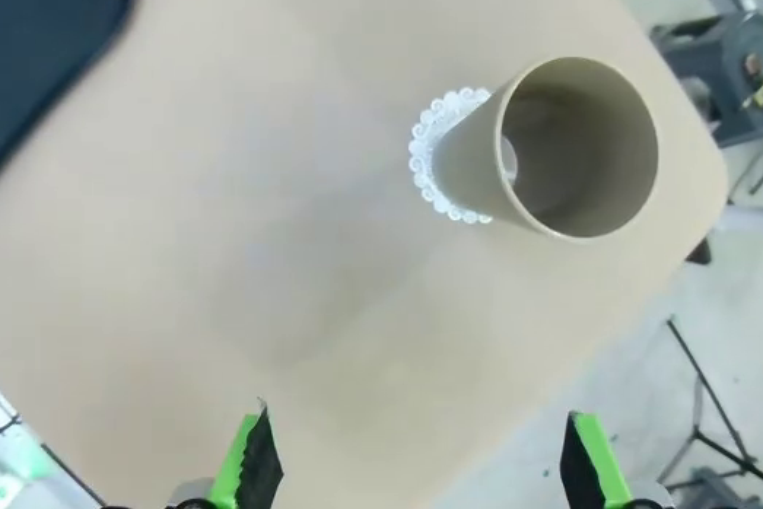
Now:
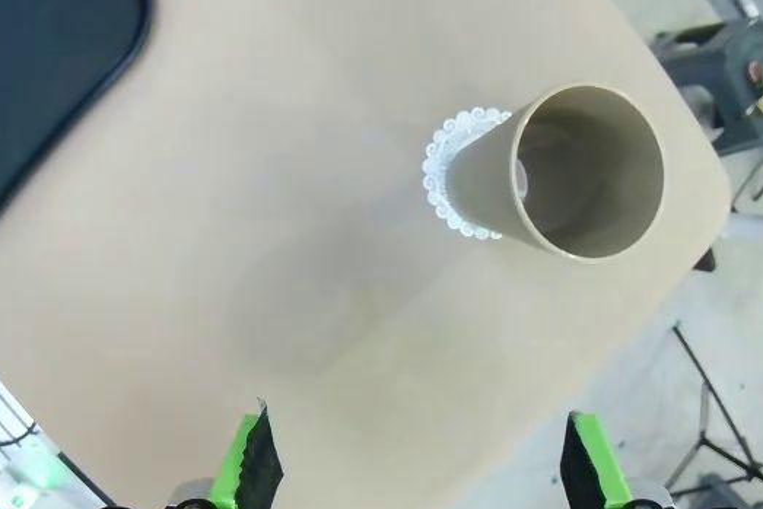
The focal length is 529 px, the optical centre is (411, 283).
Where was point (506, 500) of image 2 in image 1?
[499, 494]
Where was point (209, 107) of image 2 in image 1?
[191, 87]
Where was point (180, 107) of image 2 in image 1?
[162, 87]
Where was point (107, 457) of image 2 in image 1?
[87, 446]
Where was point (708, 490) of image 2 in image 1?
[701, 484]
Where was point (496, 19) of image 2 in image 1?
out of view
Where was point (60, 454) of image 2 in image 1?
[43, 445]
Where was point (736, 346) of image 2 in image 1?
[730, 340]
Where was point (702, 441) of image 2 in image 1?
[695, 434]
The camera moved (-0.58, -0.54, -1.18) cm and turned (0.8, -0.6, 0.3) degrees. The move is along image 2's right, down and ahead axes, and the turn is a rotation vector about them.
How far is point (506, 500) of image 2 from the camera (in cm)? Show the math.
Match in image 1: (499, 494)
Lens distortion: too large to triangulate
Depth by eye ≈ 146.0 cm
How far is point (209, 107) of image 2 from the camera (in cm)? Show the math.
Match in image 1: (191, 87)
Lens distortion: too large to triangulate
Depth by eye ≈ 34.3 cm
